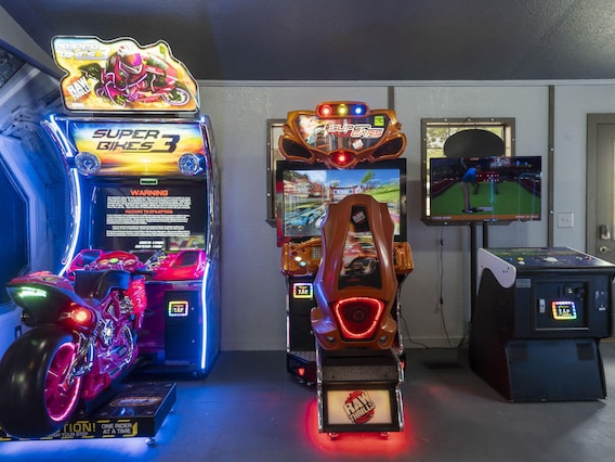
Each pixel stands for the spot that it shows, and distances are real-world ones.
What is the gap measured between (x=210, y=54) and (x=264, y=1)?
82 cm

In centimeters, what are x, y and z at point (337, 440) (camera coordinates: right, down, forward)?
(17, 122, 219)

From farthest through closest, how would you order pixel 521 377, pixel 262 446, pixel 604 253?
pixel 604 253, pixel 521 377, pixel 262 446

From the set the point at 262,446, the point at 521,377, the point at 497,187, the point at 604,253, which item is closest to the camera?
the point at 262,446

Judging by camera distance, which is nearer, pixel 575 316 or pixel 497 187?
pixel 575 316

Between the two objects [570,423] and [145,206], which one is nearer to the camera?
[570,423]

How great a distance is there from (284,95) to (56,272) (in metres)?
2.66

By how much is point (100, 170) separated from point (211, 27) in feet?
4.71

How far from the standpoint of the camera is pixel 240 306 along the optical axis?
3760 mm

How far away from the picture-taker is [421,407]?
2598mm

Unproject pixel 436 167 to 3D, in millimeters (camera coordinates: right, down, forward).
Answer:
(1125, -551, 3252)

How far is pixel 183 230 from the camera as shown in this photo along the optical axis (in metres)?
3.14

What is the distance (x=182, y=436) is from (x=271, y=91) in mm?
3027

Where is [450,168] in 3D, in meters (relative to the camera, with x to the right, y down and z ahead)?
(1.25, -0.54, 3.25)

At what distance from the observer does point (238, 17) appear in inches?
110

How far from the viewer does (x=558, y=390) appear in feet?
8.70

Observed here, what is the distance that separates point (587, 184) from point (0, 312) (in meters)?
5.40

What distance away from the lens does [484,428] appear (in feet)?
7.58

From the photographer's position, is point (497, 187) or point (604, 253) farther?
point (604, 253)

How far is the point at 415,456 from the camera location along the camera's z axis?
80.5 inches

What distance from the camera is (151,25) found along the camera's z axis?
114 inches

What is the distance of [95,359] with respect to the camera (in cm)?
220

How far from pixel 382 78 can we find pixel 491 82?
43.7 inches
